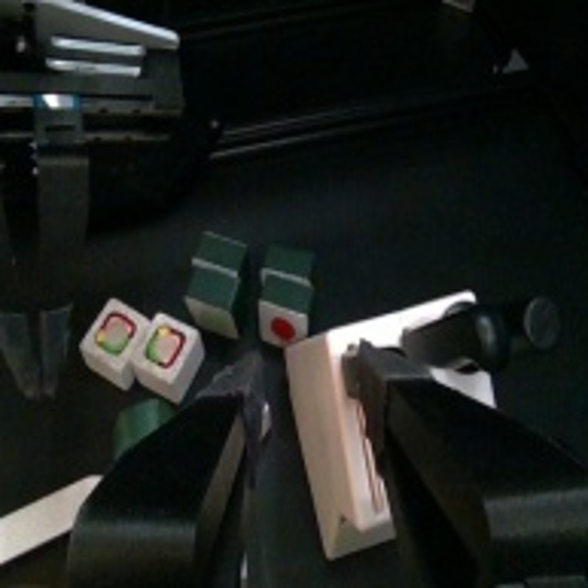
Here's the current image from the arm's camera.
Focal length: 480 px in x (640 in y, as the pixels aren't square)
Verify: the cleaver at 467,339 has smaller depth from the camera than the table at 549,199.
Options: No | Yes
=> Yes
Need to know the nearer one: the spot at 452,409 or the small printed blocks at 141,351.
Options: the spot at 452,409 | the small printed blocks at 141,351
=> the spot at 452,409
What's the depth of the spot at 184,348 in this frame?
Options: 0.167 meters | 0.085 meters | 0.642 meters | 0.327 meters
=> 0.327 meters
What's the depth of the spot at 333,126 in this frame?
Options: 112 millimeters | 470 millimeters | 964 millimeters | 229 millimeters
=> 470 millimeters
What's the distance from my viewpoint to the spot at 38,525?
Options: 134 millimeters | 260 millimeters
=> 260 millimeters
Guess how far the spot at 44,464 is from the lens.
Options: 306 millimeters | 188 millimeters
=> 306 millimeters
